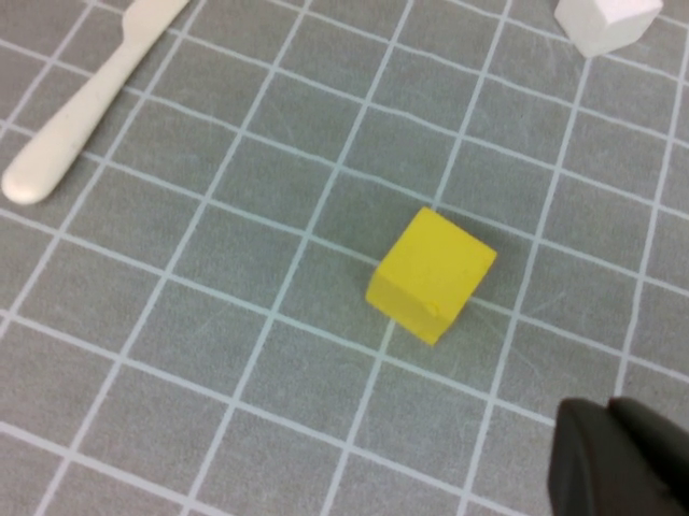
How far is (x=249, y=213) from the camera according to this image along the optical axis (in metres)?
0.28

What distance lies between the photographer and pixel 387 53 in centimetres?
31.8

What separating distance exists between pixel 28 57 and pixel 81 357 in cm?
14.5

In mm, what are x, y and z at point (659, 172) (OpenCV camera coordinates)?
(148, -47, 307)

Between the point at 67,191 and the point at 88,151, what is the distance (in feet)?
0.07

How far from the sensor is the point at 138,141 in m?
0.29

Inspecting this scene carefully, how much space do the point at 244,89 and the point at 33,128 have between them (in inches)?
3.65

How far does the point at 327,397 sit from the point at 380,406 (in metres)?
0.02

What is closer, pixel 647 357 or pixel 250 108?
pixel 647 357

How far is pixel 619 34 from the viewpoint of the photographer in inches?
12.62

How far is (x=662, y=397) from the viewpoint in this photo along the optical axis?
0.873ft

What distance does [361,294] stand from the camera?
0.887 feet

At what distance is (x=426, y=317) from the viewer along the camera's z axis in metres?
0.24

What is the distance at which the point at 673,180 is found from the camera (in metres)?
0.31

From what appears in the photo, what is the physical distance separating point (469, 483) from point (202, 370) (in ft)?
0.36

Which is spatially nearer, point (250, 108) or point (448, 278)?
point (448, 278)

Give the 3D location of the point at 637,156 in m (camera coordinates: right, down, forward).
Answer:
(0.139, -0.055, 0.309)

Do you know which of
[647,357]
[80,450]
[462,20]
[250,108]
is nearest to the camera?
[80,450]

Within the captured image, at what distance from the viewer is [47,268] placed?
0.26 m

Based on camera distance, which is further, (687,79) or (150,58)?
(687,79)

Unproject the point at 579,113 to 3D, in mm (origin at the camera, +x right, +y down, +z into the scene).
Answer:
(114, -77, 316)

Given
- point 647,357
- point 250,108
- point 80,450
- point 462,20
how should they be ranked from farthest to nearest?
1. point 462,20
2. point 250,108
3. point 647,357
4. point 80,450

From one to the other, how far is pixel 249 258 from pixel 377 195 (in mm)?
63
